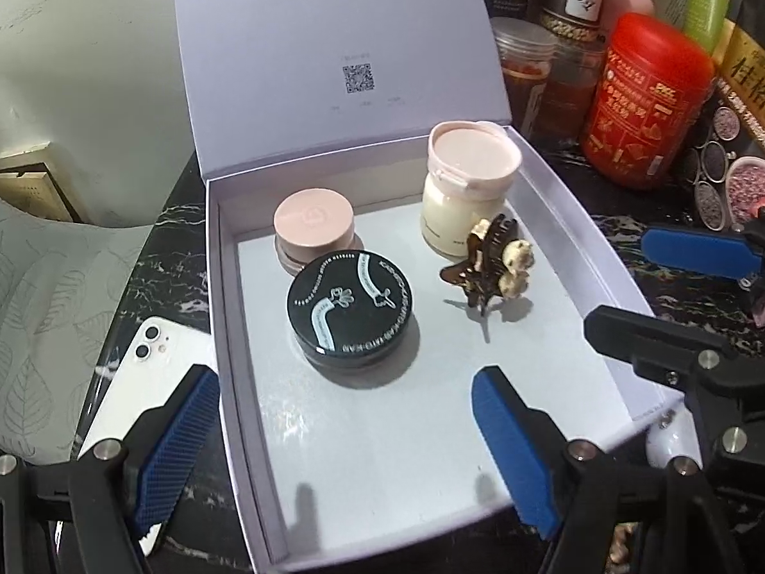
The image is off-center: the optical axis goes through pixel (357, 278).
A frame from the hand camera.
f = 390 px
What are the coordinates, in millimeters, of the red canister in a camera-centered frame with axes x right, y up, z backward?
[247, 130, -238]
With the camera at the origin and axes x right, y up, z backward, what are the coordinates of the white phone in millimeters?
[-131, -76, -210]
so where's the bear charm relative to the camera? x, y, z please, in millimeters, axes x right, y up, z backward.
[81, -4, -210]
